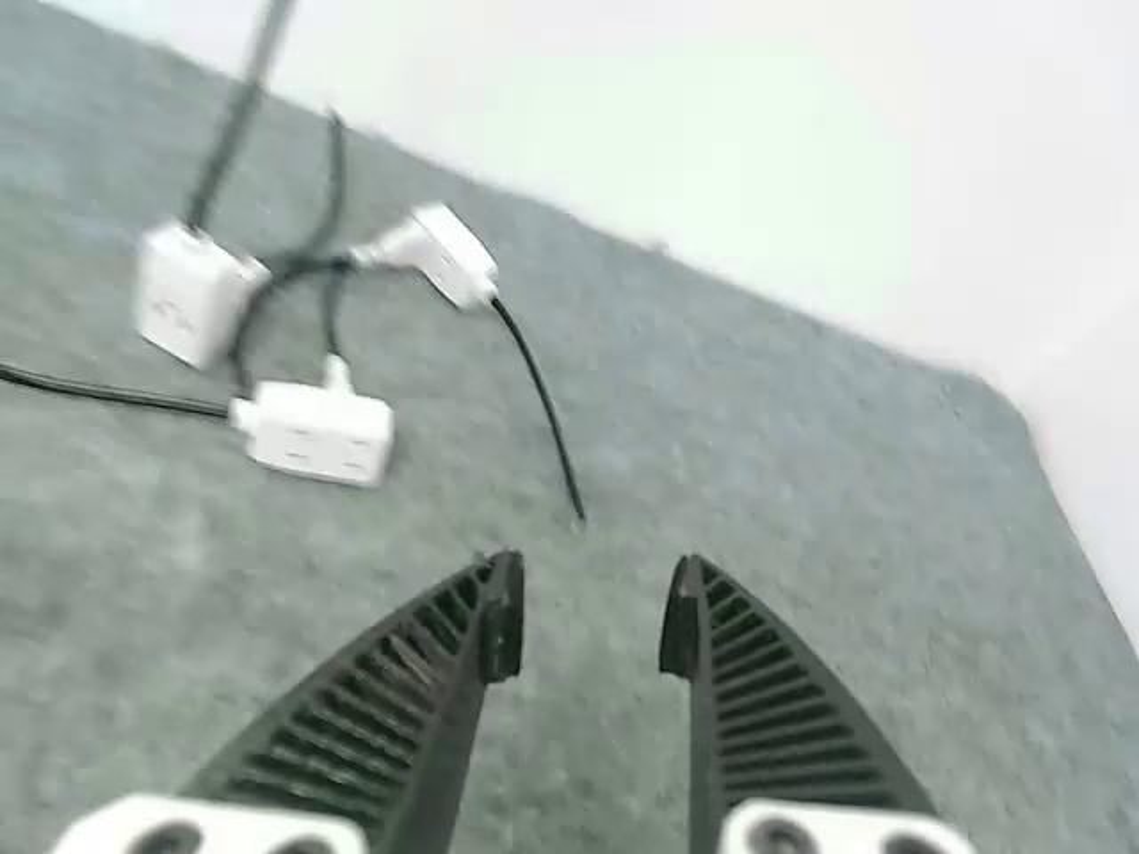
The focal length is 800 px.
Which of the white socket block located at (x=196, y=289) or the slim white plug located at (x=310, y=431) sits with a smaller gap to the image's upper border?

The white socket block

If this image were split down the middle into two tiles, which tile would lack the slim white plug, left or right?

Right

